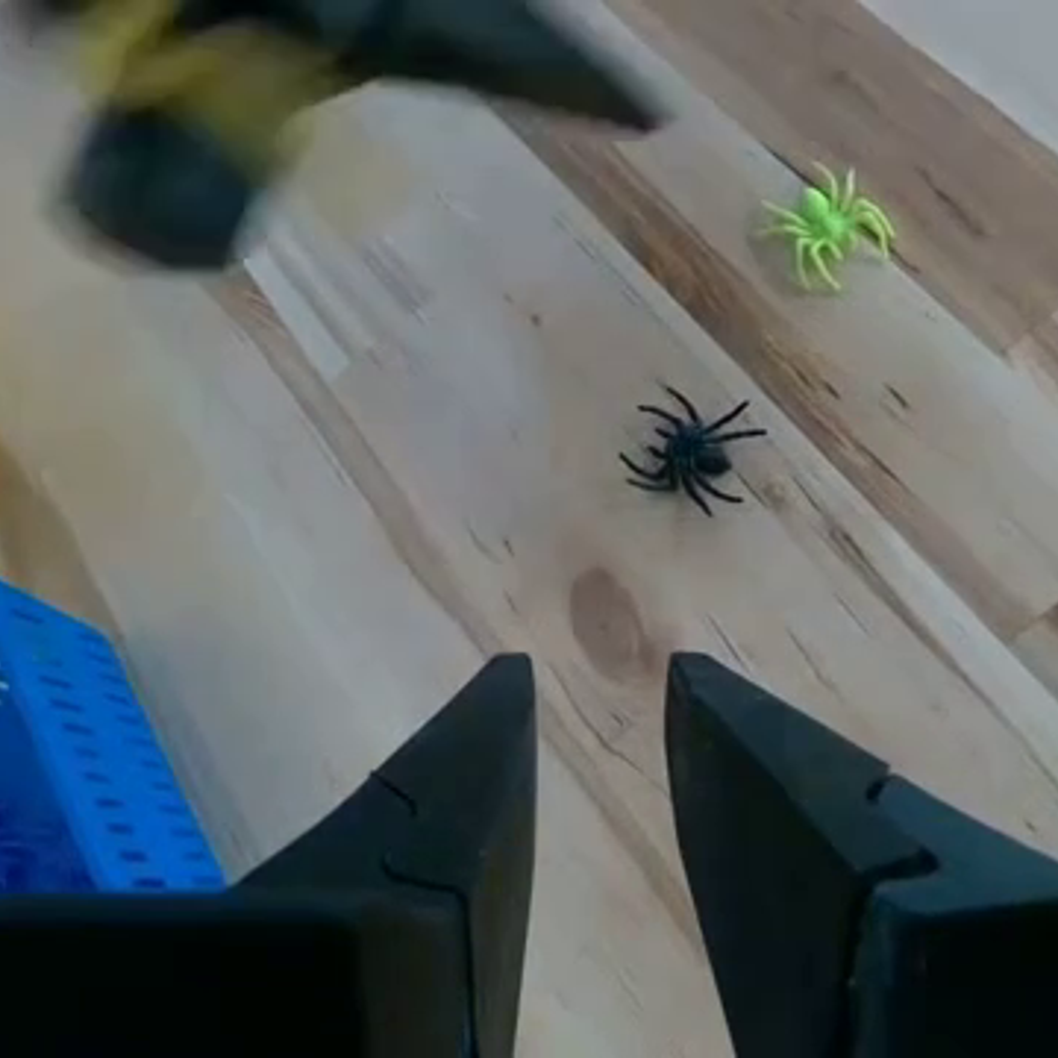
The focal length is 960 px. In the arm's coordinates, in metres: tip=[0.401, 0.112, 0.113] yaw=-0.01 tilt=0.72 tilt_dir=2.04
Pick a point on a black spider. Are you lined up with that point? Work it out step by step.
Black spider: pixel (689, 445)
Going straight down, the gripper lands at: (764, 740)
Gap right in the picture ≈ -0.013 m
Gap up in the picture ≈ 0.071 m
Picture right, in the arm's axes = (cos(yaw), sin(yaw)) = (cos(-0.01), sin(-0.01)) = (1.000, -0.010)
Picture up, in the arm's axes = (-sin(yaw), cos(yaw)) = (0.010, 1.000)
Move = gap right * picture right + gap up * picture up = -0.013 * (1.000, -0.010) + 0.071 * (0.010, 1.000) = (-0.012, 0.071) m
Target = tip + move = (0.401, 0.112) + (-0.012, 0.071) = (0.389, 0.183) m
Distance to move = sqrt((-0.012)^2 + 0.071^2) = 0.072 m
Lined up (within 0.02 m)? 0.072 >= 0.02, so no
